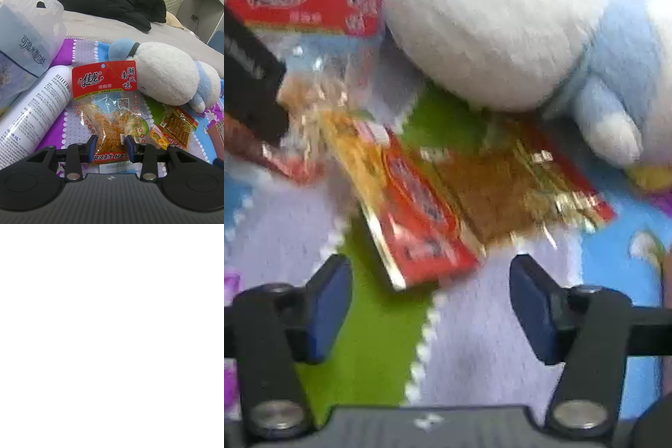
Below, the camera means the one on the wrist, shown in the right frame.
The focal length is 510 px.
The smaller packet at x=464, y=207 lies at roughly 25.6 centimetres from the camera.
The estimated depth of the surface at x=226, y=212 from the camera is 22.2 centimetres.
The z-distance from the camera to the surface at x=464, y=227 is 24.4 centimetres.
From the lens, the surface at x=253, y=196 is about 23.2 centimetres away.
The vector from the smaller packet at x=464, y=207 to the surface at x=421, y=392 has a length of 10.1 centimetres.
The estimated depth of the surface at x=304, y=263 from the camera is 21.7 centimetres.
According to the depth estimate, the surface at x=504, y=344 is 20.8 centimetres from the camera.
